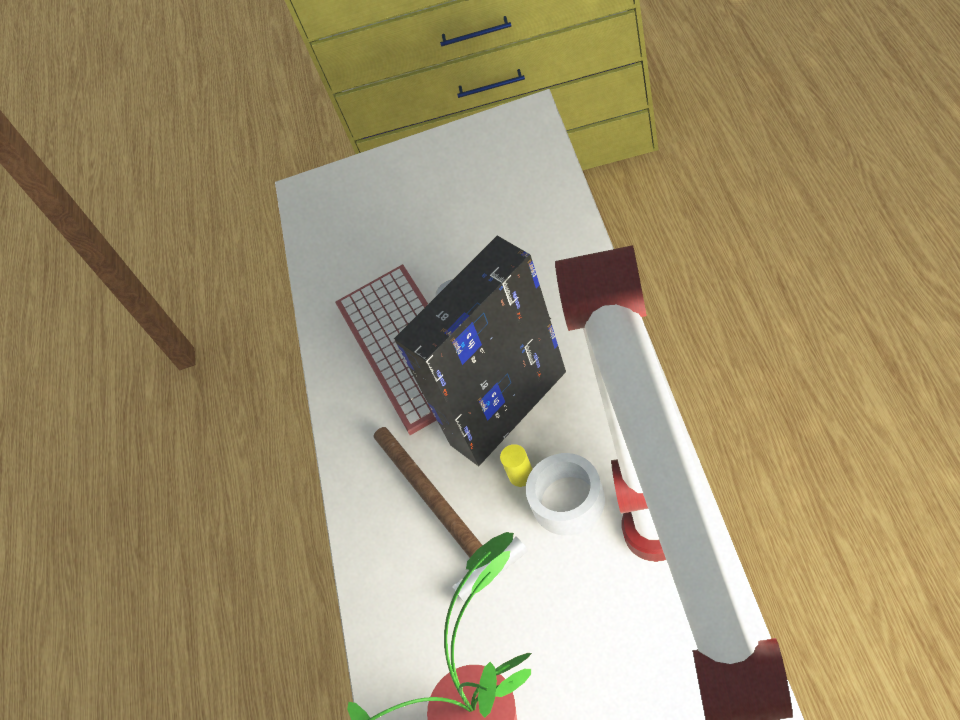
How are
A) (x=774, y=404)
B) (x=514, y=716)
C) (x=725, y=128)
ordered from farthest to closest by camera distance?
1. (x=725, y=128)
2. (x=774, y=404)
3. (x=514, y=716)

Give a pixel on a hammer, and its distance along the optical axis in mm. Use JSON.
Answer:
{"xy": [442, 508], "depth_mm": 1477}

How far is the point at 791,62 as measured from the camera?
2.918 metres

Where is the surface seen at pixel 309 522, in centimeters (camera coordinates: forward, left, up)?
(247.0, 40.1, -38.2)

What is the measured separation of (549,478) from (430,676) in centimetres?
31.2

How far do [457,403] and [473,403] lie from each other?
0.121 feet

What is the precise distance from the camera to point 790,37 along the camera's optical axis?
2972 millimetres

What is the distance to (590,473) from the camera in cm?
142.8

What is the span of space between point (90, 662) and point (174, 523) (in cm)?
36.3

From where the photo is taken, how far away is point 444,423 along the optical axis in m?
1.479

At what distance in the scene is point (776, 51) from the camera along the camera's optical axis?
116.32 inches

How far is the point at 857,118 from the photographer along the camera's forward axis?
2.755 meters

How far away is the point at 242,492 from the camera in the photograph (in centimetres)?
255.9

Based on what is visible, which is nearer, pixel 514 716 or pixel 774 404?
pixel 514 716

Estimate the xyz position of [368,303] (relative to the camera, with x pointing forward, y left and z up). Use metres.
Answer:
(1.729, 0.183, 0.093)

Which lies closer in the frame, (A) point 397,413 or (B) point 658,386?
(B) point 658,386

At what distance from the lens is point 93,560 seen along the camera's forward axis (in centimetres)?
255.1

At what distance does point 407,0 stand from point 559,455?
1325mm
